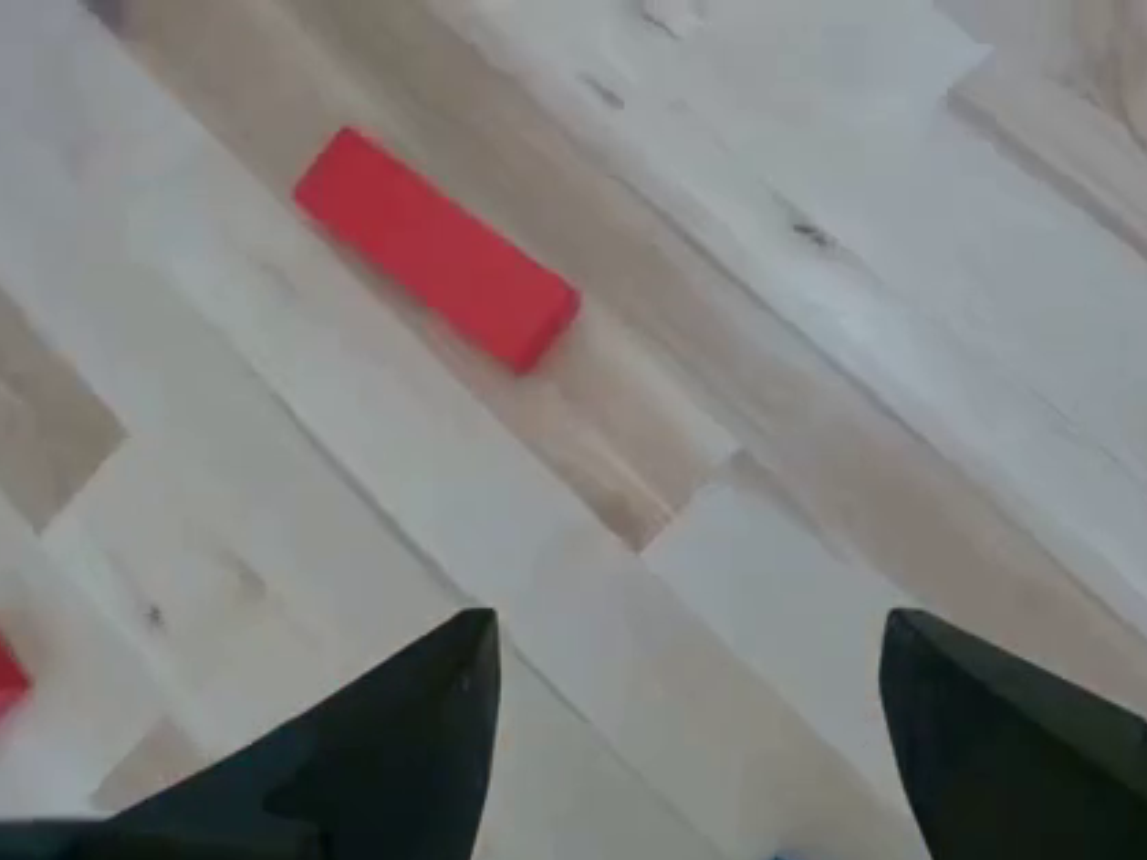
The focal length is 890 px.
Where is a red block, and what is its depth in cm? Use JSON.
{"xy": [502, 299], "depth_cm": 25.8}
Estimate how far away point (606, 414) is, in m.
0.261
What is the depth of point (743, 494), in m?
0.253
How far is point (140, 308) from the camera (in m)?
0.292
